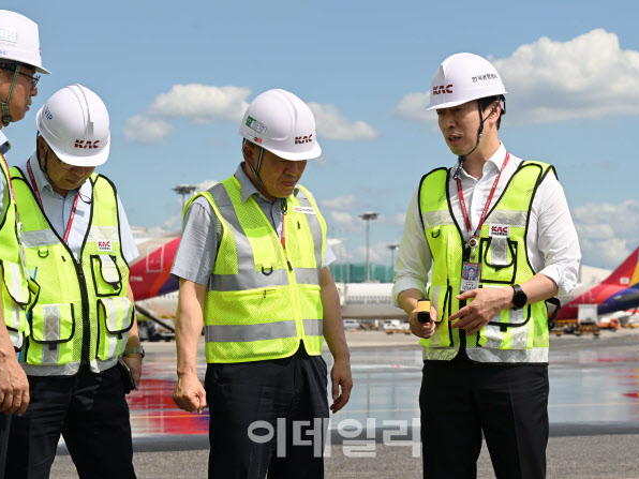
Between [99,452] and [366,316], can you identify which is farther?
[366,316]

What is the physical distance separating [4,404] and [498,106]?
2471 millimetres

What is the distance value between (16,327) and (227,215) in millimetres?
998

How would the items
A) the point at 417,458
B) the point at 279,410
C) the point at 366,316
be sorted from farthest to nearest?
the point at 366,316
the point at 417,458
the point at 279,410

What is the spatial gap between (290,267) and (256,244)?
0.19m

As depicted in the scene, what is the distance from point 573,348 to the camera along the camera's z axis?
34.4m

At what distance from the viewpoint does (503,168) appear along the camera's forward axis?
13.0 ft

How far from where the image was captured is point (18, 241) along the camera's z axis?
351cm

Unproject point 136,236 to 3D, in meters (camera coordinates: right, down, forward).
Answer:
(-14.91, -0.26, 70.38)

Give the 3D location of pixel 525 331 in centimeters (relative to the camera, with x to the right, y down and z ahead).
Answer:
(91, 40, 376)

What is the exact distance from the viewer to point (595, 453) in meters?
7.63

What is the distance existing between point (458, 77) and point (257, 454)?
1904mm

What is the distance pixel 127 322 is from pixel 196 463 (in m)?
3.45

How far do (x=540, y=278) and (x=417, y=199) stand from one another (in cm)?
73

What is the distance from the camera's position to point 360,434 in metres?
9.15

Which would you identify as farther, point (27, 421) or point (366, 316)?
point (366, 316)

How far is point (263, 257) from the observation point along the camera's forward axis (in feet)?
12.5

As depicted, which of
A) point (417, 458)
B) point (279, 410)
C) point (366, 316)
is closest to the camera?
point (279, 410)

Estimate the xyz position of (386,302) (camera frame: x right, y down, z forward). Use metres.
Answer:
(5.10, 4.81, 65.30)

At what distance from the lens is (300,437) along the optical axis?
3.78 m

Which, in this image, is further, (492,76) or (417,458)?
(417,458)

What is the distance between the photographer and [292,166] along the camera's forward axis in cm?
383

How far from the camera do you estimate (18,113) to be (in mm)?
3652
